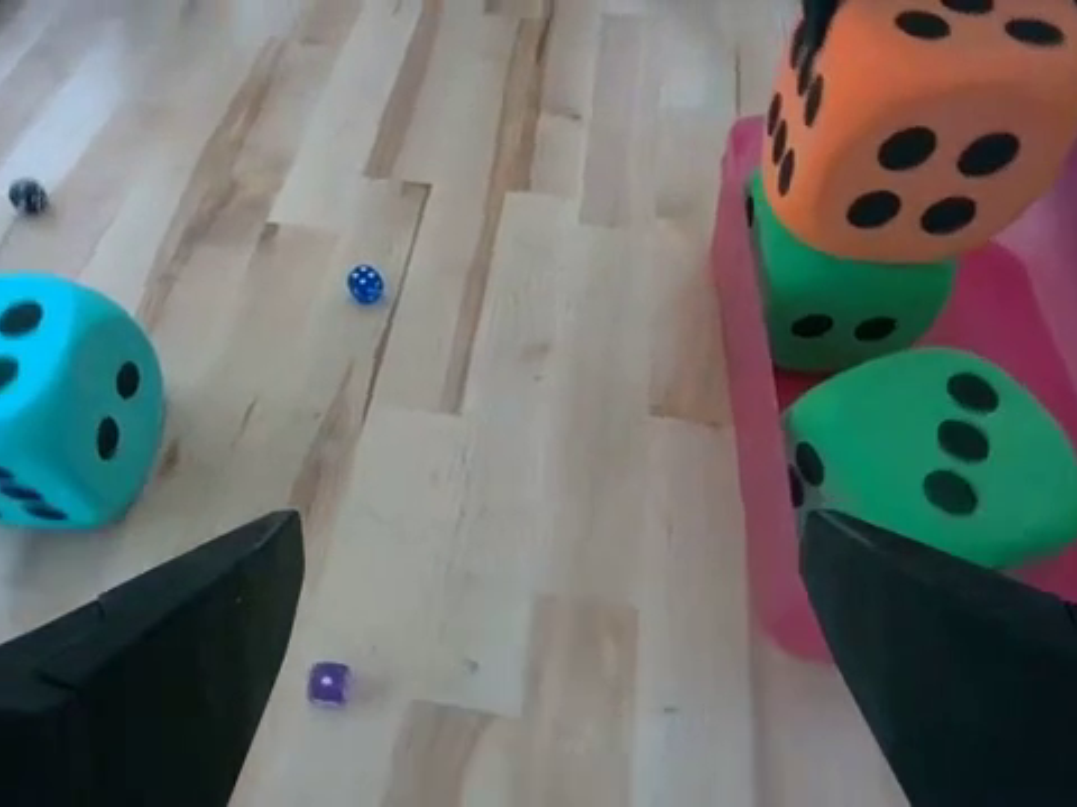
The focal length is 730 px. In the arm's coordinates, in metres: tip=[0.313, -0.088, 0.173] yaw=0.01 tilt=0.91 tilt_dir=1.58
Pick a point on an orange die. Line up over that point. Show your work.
Orange die: pixel (923, 124)
Where the gripper would land: (518, 733)
Gap right in the picture ≈ 0.125 m
Gap up in the picture ≈ 0.153 m
Picture right, in the arm's axes = (cos(yaw), sin(yaw)) = (cos(0.01), sin(0.01)) = (1.000, 0.010)
Picture up, in the arm's axes = (-sin(yaw), cos(yaw)) = (-0.010, 1.000)
Move = gap right × picture right + gap up × picture up = 0.125 × (1.000, 0.010) + 0.153 × (-0.010, 1.000) = (0.123, 0.154) m
New position = tip + move = (0.313, -0.088) + (0.123, 0.154) = (0.436, 0.066) m
Length of the move = √(0.123² + 0.154²) = 0.197 m
Lined up already (within 0.02 m)? 0.197 ≥ 0.02, so no
